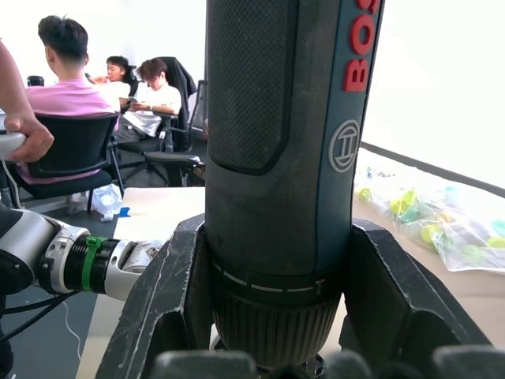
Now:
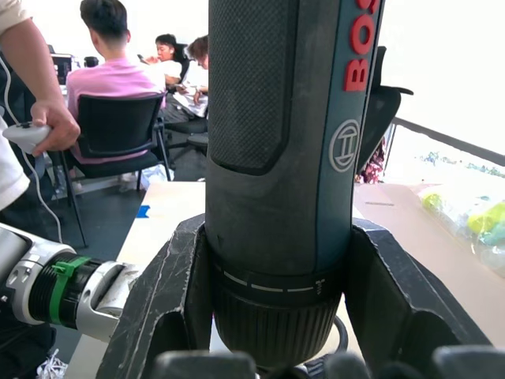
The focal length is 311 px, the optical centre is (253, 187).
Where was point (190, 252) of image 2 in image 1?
on the gripper
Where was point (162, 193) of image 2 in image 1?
[140, 198]
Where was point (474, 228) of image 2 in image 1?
[394, 210]
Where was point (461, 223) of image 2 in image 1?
[385, 207]
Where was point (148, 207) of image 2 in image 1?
[128, 208]
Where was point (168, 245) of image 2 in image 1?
on the gripper
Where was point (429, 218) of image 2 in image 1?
[363, 207]
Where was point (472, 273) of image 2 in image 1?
hidden
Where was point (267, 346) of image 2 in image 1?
on the gripper
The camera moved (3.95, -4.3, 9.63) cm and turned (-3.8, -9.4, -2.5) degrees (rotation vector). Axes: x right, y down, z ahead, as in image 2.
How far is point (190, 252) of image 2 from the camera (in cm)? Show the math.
Same point in image 1: it moves with the camera, so can't triangulate
Depth by eye ≈ 7.0 cm
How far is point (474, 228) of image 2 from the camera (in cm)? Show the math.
Same point in image 1: (394, 210)
Lens distortion: small
Without the rotation = (394, 210) rotated by (3.8, 9.4, 2.5) degrees = (460, 198)
Parallax in y = 198 - 228 = -30 px
Pixels from centre = 198 - 187 = 11 px
Depth = (focal length * move down - pixels from centre * move ahead) / parallax = (311 * (-4.3) - 11 * 9.63) / (-30) = (-1337.3 - 105.93) / (-30) = -1443.23 / (-30) = 48.1 cm
